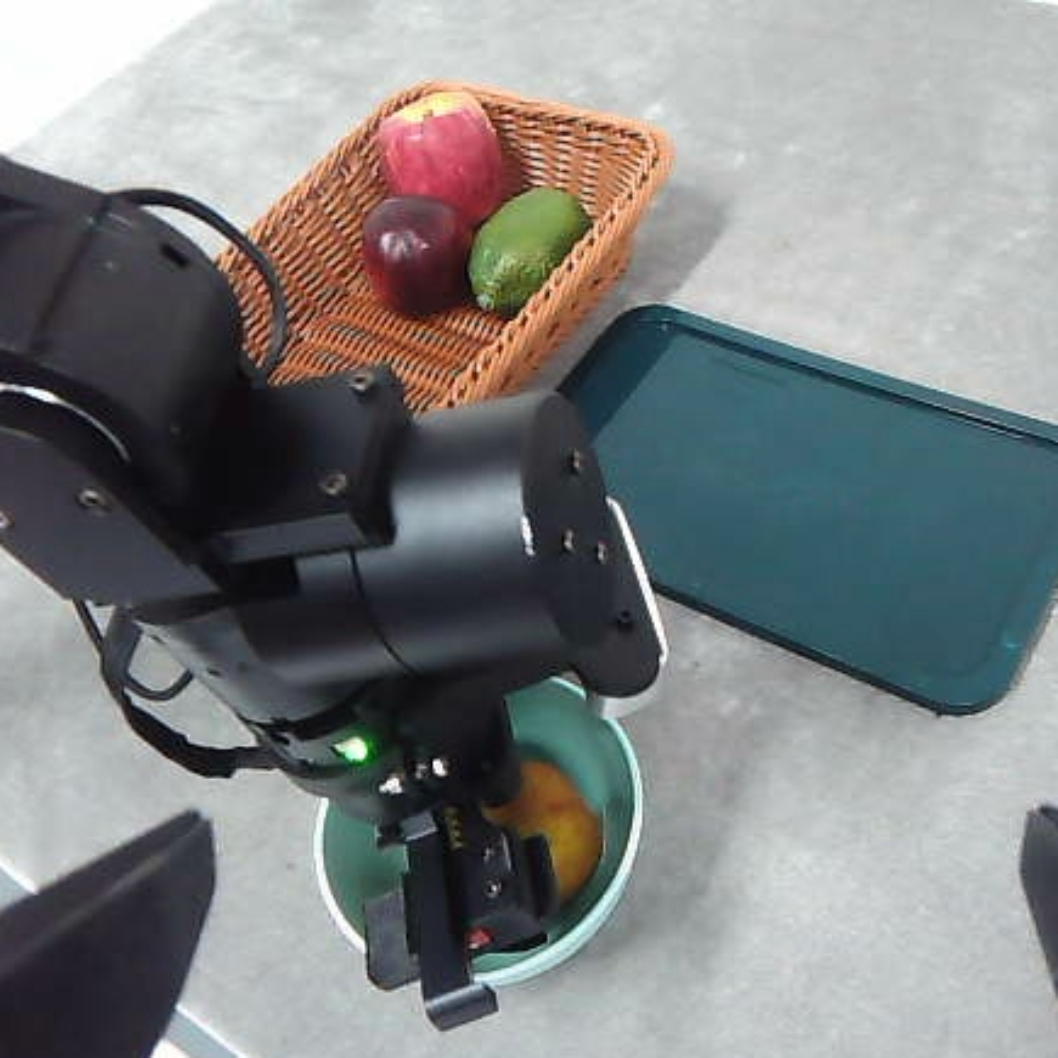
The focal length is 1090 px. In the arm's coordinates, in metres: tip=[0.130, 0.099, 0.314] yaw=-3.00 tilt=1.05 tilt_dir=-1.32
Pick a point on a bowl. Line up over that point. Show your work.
Bowl: pixel (604, 806)
Where the gripper would land: below the image
Offset right in the image ≈ -0.053 m
Offset up in the image ≈ 0.136 m
Image right, in the arm's axes = (cos(yaw), sin(yaw)) = (cos(-3.00), sin(-3.00)) = (-0.990, -0.141)
Image up, in the arm's axes = (-sin(yaw), cos(yaw)) = (0.141, -0.990)
Move = offset right × image right + offset up × image up = -0.053 × (-0.990, -0.141) + 0.136 × (0.141, -0.990) = (0.072, -0.127) m
Target = tip + move = (0.130, 0.099) + (0.072, -0.127) = (0.202, -0.028) m
Distance to move = √(0.072² + (-0.127)²) = 0.146 m
Lined up before moving (within 0.02 m)? 0.146 ≥ 0.02, so no
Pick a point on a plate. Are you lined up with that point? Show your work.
Plate: pixel (842, 497)
Where the gripper would land: below the image
Offset right in the image ≈ 0.055 m
Offset up in the image ≈ 0.299 m
Image right, in the arm's axes = (cos(yaw), sin(yaw)) = (cos(-3.00), sin(-3.00)) = (-0.990, -0.141)
Image up, in the arm's axes = (-sin(yaw), cos(yaw)) = (0.141, -0.990)
Move = offset right × image right + offset up × image up = 0.055 × (-0.990, -0.141) + 0.299 × (0.141, -0.990) = (-0.012, -0.304) m
Target = tip + move = (0.130, 0.099) + (-0.012, -0.304) = (0.118, -0.205) m
Distance to move = √((-0.012)² + (-0.304)²) = 0.304 m
Lined up (within 0.02 m)? 0.304 ≥ 0.02, so no
